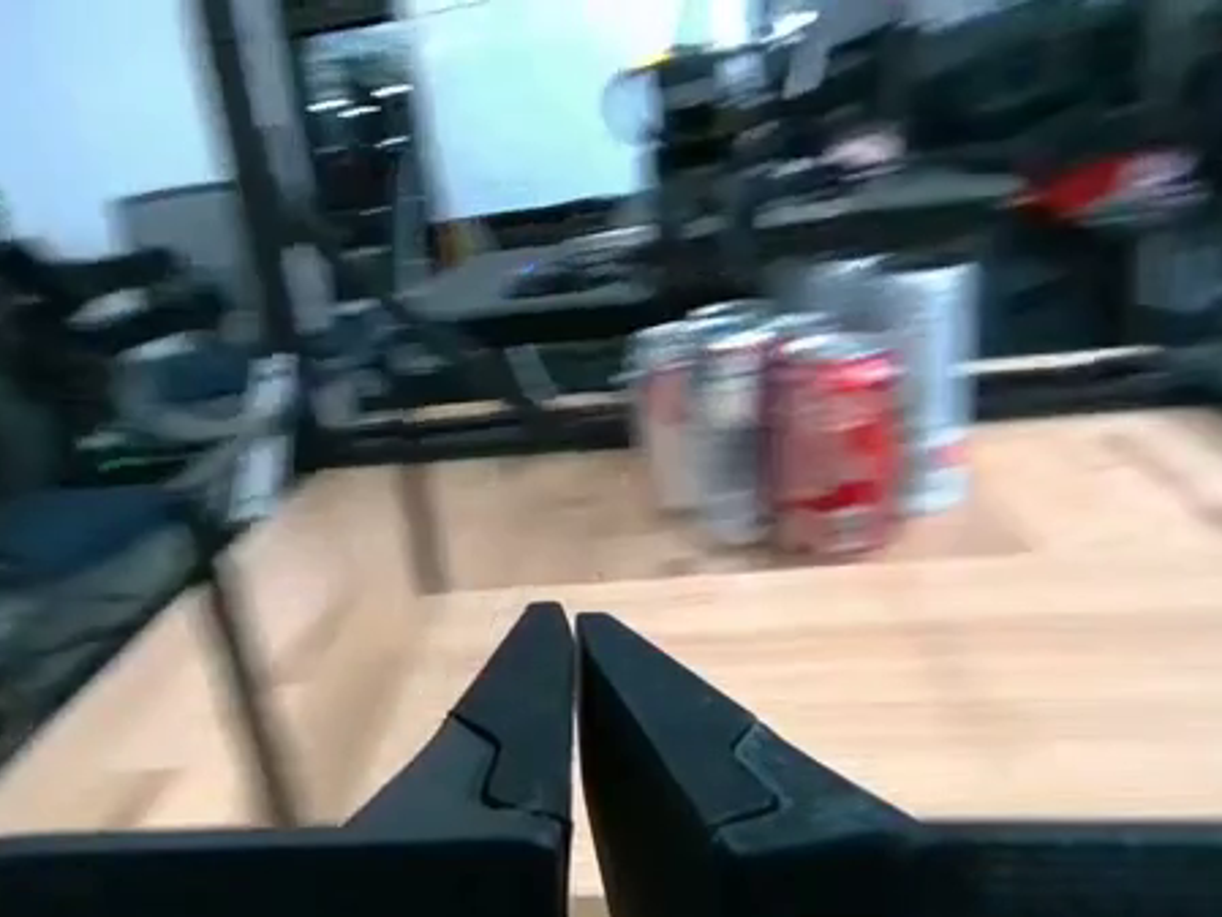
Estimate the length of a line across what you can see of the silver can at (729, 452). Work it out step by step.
Physical span ≈ 13.2 cm
Edges: (724, 542), (738, 327)
Span in the image = sqrt((738 - 724)^2 + (542 - 327)^2) = 215 px
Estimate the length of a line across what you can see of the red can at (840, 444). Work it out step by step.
Physical span ≈ 7.5 cm
Edges: (775, 443), (903, 446)
Span in the image = sqrt((903 - 775)^2 + (446 - 443)^2) = 128 px
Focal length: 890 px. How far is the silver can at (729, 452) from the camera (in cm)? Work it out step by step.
Depth = focal length * physical span / span in the image = 890 * 13.2 / 215 = 54.6 cm
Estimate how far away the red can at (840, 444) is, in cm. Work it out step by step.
Depth = focal length * physical span / span in the image = 890 * 7.5 / 128 = 52.1 cm
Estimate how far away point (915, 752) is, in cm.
29.8
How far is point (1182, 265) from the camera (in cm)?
290.6
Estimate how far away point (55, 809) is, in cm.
40.1
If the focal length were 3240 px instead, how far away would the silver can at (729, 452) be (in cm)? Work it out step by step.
Depth = focal length * physical span / span in the image = 3240 * 13.2 / 215 = 198.9 cm
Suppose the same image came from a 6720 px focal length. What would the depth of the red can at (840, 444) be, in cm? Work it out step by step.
Depth = focal length * physical span / span in the image = 6720 * 7.5 / 128 = 393.8 cm
